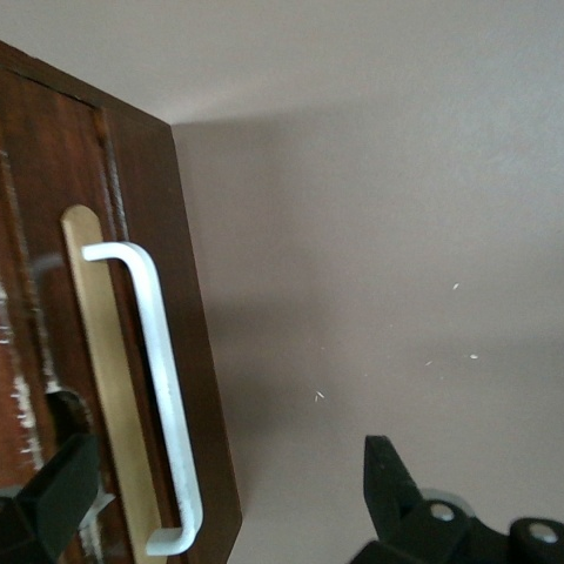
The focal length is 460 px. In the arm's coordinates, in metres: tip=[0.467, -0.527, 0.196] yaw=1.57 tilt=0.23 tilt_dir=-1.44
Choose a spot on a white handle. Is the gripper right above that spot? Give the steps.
White handle: pixel (167, 541)
Spot straight below the gripper: (305, 333)
Error right in the image ≈ -0.051 m
Error up in the image ≈ -0.075 m
Image right, in the arm's axes = (cos(yaw), sin(yaw)) = (cos(1.57), sin(1.57)) = (0.001, 1.000)
Image up, in the arm's axes = (-sin(yaw), cos(yaw)) = (-1.000, 0.001)
Move = error right * image right + error up * image up = -0.051 * (0.001, 1.000) + (-0.075) * (-1.000, 0.001) = (0.075, -0.051) m
Target = tip + move = (0.467, -0.527) + (0.075, -0.051) = (0.542, -0.578) m
Distance to move = sqrt(0.075^2 + (-0.051)^2) = 0.091 m
Lined up (within 0.02 m)? 0.091 >= 0.02, so no
